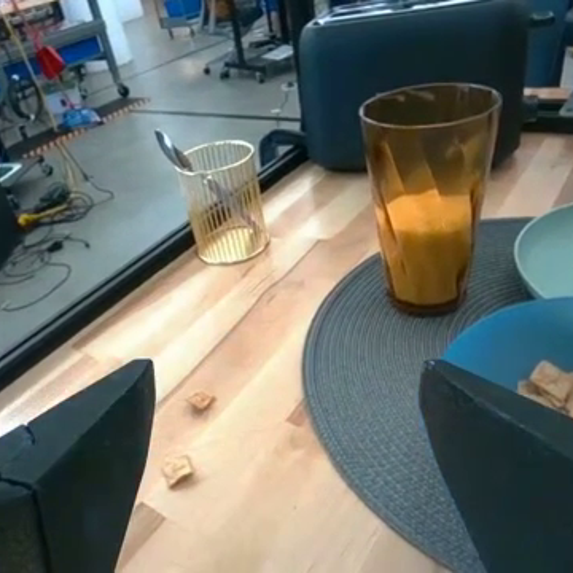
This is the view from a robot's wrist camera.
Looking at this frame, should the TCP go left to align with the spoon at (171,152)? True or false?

true

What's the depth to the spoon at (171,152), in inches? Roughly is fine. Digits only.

19

